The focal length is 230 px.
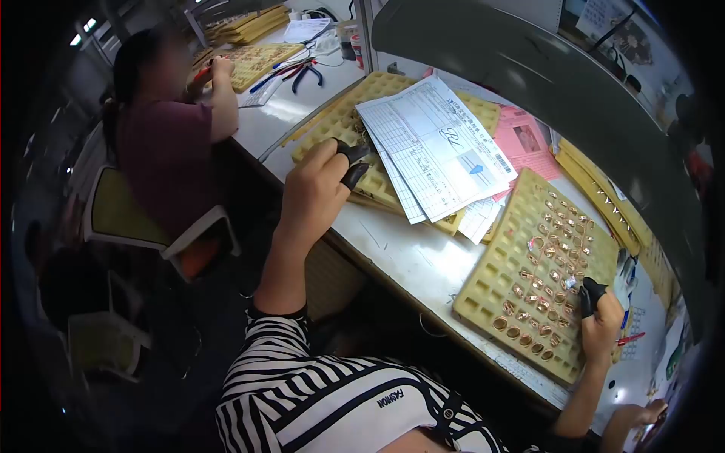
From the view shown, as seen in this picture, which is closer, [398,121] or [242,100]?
[398,121]

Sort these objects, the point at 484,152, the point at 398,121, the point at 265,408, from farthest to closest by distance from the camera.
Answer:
the point at 398,121 > the point at 484,152 > the point at 265,408

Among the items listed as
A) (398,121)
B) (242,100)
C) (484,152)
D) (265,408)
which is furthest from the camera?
(242,100)

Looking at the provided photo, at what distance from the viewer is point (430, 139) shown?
0.294 meters

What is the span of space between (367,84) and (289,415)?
494 mm

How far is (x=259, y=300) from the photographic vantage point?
0.307 m

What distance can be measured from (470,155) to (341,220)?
20.3 cm

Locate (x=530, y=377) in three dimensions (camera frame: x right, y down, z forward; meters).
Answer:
(0.229, 0.210, 0.209)

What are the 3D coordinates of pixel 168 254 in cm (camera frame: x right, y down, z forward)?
(-61.8, 8.3, 52.3)

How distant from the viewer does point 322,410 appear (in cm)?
15.0

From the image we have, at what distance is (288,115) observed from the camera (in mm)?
705

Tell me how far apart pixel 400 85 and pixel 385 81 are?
0.032 metres

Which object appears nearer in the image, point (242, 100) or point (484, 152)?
point (484, 152)

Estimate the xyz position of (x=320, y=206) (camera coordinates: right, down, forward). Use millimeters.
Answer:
(-46, -22, 232)

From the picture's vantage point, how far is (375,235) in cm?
31.5

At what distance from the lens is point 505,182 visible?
26.0cm

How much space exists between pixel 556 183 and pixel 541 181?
4.8cm

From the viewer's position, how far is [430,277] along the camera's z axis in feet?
0.931

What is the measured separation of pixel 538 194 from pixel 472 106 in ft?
0.587

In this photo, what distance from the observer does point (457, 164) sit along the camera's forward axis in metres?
0.278

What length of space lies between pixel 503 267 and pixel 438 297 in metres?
0.094

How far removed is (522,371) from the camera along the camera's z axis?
0.217 meters

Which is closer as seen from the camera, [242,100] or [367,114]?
[367,114]
